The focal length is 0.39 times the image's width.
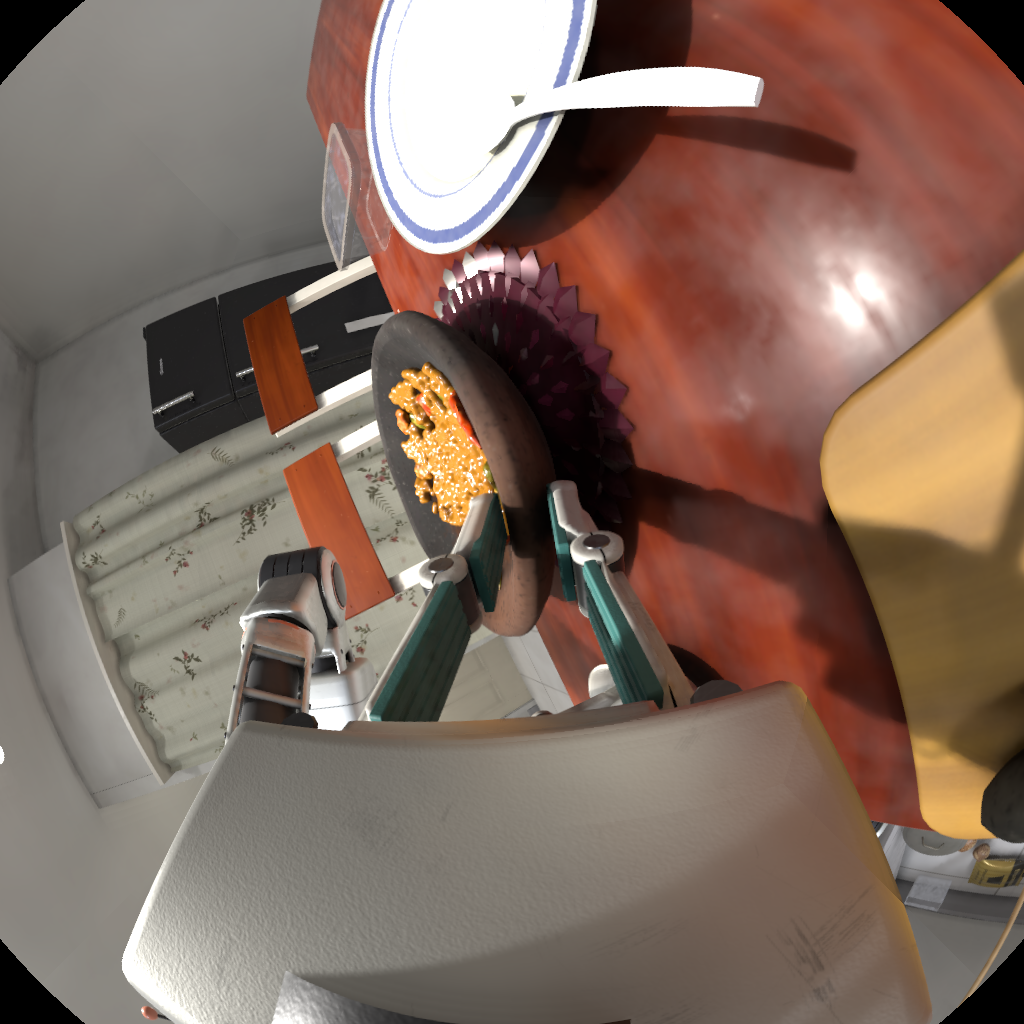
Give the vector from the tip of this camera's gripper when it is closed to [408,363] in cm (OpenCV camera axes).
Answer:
(-7.3, -10.3, 7.1)

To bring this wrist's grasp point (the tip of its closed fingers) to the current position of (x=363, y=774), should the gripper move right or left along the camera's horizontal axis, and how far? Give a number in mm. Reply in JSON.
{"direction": "left", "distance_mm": 27}

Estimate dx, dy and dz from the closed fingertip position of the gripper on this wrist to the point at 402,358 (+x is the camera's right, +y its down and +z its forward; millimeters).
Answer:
(-77, -106, 68)

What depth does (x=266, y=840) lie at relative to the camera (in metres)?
0.034

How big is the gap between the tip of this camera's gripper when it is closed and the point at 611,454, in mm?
59

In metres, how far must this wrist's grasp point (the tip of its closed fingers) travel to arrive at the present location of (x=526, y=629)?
0.073

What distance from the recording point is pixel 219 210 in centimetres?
138.7

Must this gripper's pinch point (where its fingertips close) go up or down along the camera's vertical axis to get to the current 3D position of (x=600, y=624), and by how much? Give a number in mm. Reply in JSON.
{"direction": "down", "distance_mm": 24}

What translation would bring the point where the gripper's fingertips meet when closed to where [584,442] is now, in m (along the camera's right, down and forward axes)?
(0.032, -0.043, 0.035)

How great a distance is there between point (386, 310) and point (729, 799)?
1.845 m

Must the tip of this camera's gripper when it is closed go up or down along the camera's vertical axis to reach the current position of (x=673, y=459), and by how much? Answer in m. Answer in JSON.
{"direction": "up", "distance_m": 0.030}

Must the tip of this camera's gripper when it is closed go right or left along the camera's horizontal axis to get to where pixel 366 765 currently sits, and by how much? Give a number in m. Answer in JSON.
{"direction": "left", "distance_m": 0.027}

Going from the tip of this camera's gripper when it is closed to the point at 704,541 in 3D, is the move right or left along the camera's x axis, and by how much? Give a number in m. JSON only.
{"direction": "right", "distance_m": 0.080}

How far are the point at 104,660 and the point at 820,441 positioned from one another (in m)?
1.961

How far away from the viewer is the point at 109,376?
1.451 metres

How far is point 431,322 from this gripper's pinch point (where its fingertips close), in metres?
0.107

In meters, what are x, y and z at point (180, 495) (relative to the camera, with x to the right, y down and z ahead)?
(-1.278, -0.064, 1.180)

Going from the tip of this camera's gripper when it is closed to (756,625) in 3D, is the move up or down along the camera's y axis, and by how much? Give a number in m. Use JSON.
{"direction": "down", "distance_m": 0.044}

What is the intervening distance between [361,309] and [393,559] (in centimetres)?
107.2

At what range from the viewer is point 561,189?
5.70 inches
